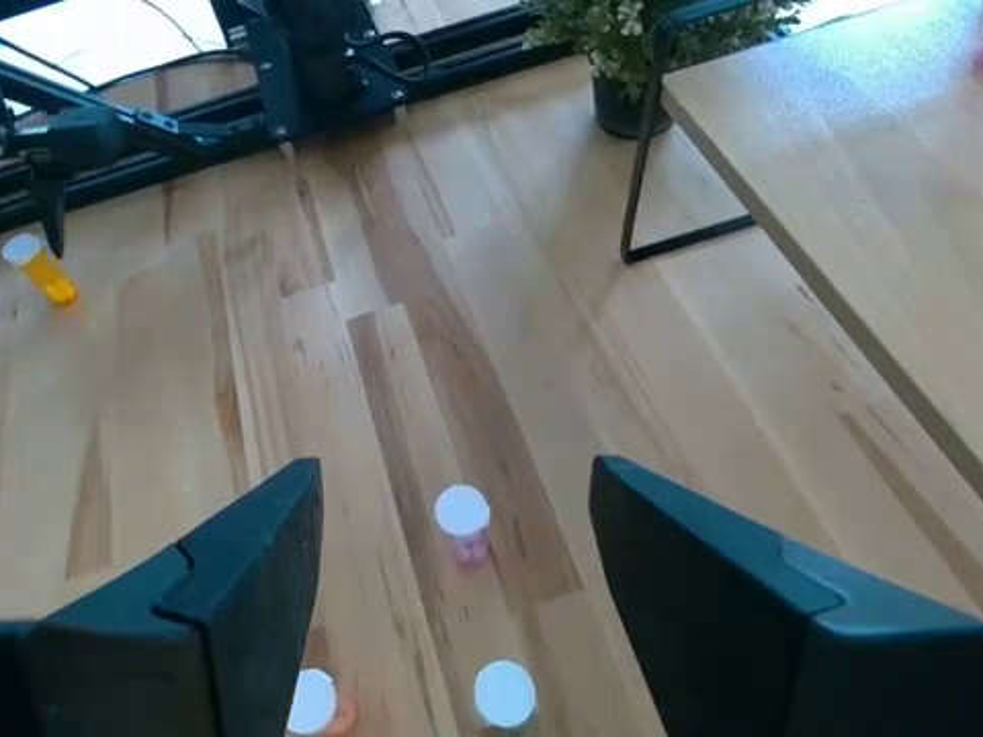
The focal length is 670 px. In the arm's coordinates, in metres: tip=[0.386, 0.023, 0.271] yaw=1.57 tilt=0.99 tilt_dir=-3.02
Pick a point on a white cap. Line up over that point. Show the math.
White cap: at (502, 686)
Where the gripper would land: (521, 702)
Gap right in the picture ~ -0.008 m
Gap up in the picture ~ 0.006 m
Picture right, in the arm's axes = (cos(yaw), sin(yaw)) = (cos(1.57), sin(1.57)) = (0.001, 1.000)
Picture up, in the arm's axes = (-sin(yaw), cos(yaw)) = (-1.000, 0.001)
Move = gap right * picture right + gap up * picture up = -0.008 * (0.001, 1.000) + 0.006 * (-1.000, 0.001) = (-0.006, -0.008) m
Goal = tip + move = (0.386, 0.023) + (-0.006, -0.008) = (0.380, 0.015) m
Length of the move = sqrt((-0.006)**2 + (-0.008)**2) = 0.010 m
Lined up before moving (within 0.02 m)? 0.010 < 0.02, so yes
